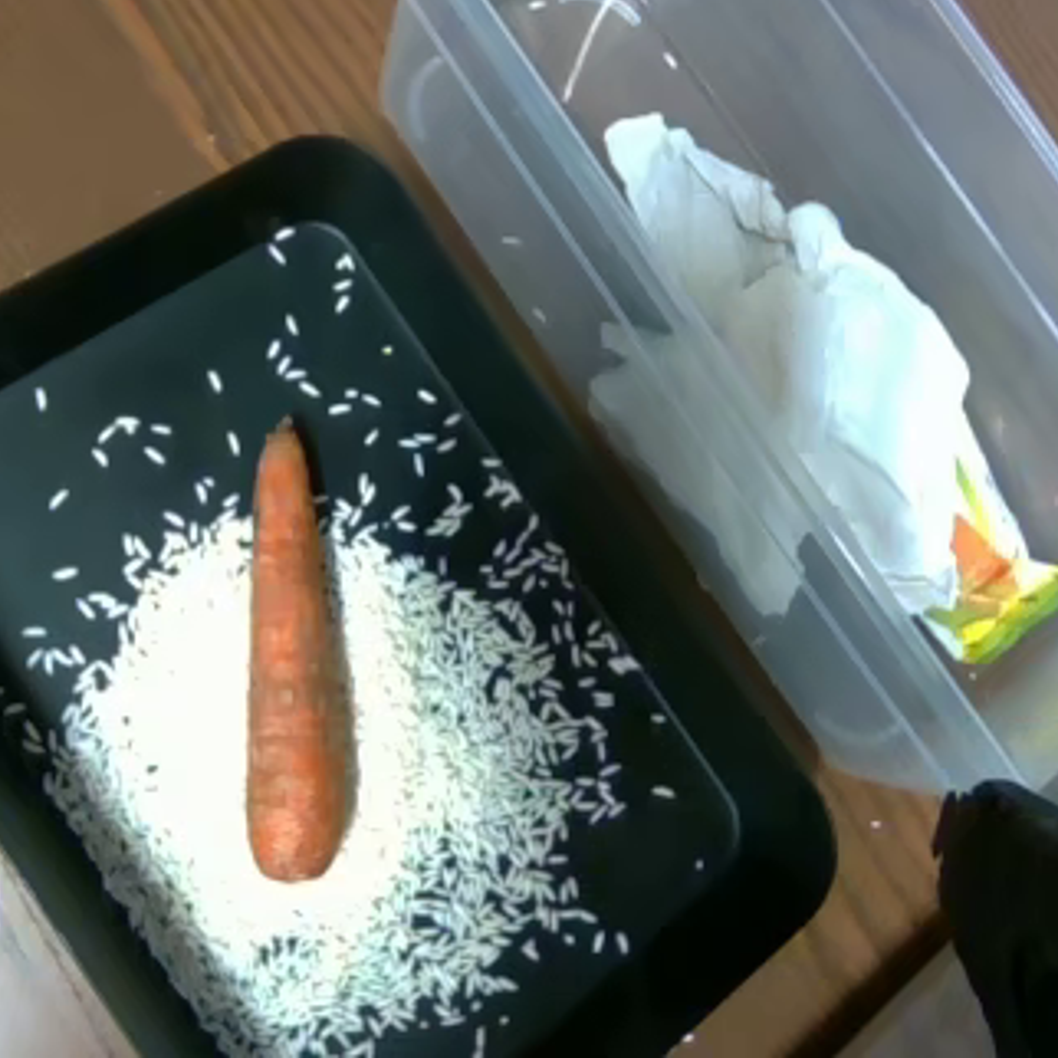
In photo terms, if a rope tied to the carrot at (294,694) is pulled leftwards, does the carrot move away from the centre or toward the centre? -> away from the centre
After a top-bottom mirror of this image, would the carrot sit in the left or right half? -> left
